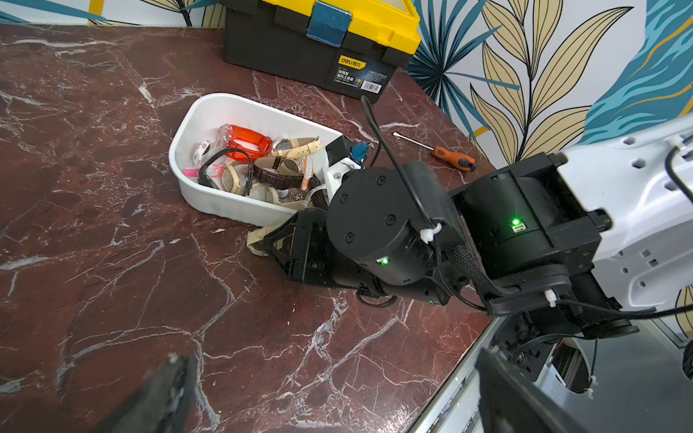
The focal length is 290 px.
nearer to lens (the surface at <589, 366> / the surface at <429, 125>)	the surface at <589, 366>
range the surface at <258, 293> to the surface at <538, 255>	28.2 centimeters
the surface at <258, 293> depth from viewpoint	34.9 centimeters
the surface at <100, 161> camera range	34.6 centimeters
